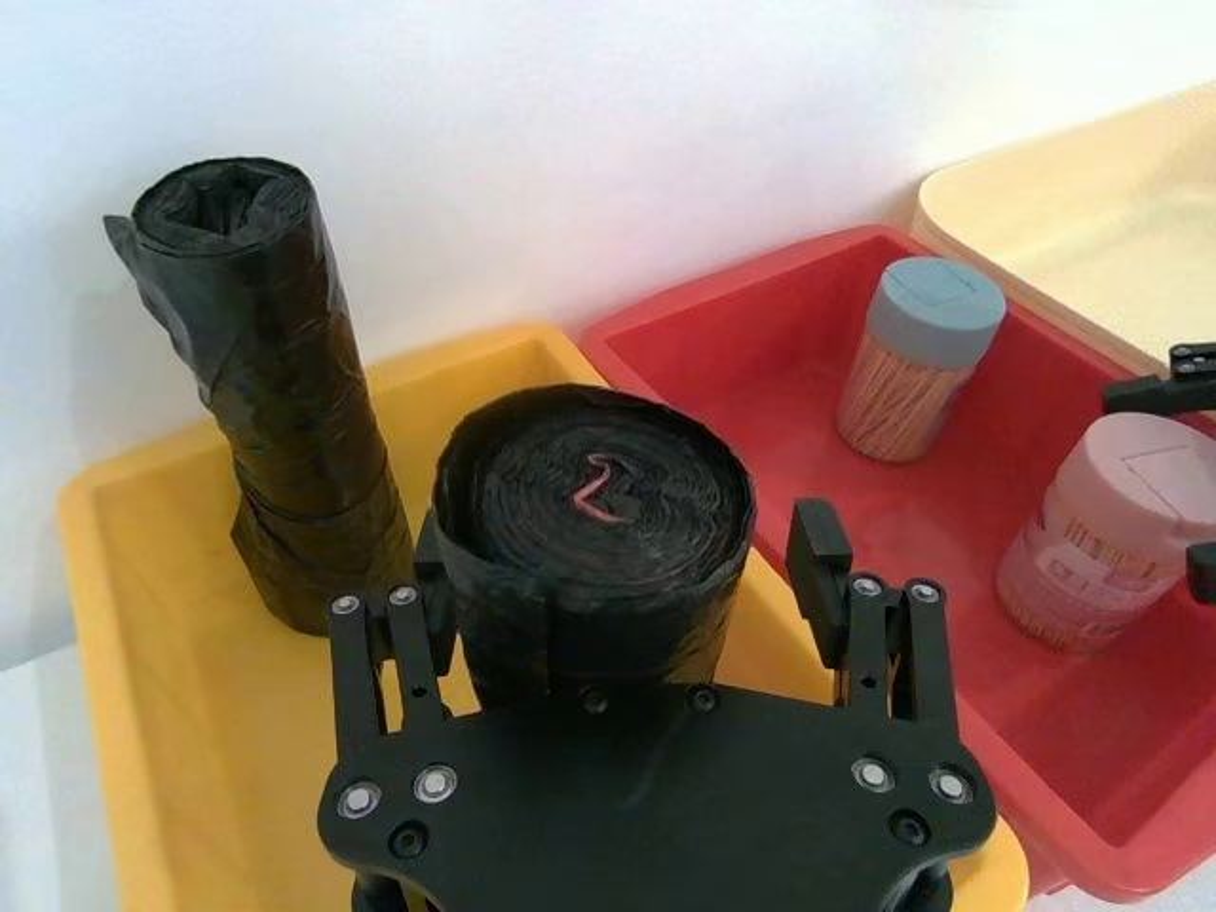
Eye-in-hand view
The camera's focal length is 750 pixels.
**Edge to edge, how wide is the garbage bag at (593, 512)?**
~5.1cm

**Please estimate how far the garbage bag at (593, 512) lies from the pink-lidded jar at (1129, 502).**
~20.3cm

**distance from camera to the pink-lidded jar at (1129, 502)?**
~23.5cm

